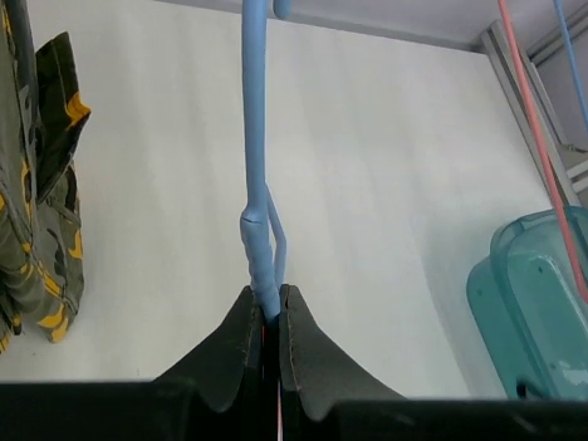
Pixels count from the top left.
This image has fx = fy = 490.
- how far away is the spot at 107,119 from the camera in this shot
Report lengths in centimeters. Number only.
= 50.0
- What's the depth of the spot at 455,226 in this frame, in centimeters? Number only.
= 66.1
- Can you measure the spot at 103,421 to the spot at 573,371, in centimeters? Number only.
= 74.9
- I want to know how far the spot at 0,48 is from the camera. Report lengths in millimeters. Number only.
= 211
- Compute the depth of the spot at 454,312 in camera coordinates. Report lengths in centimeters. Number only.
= 60.2
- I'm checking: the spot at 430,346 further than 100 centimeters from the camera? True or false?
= false
